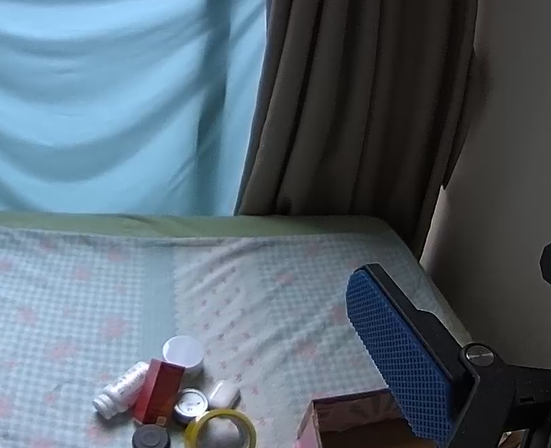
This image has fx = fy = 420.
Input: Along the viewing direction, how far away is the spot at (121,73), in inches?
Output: About 40 in.
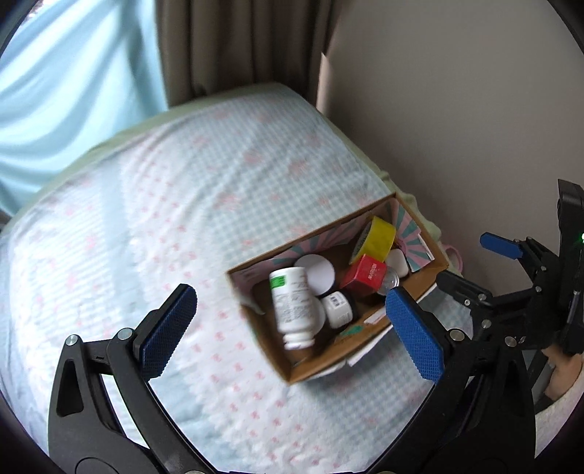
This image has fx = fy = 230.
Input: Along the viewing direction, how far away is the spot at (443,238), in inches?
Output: About 24 in.
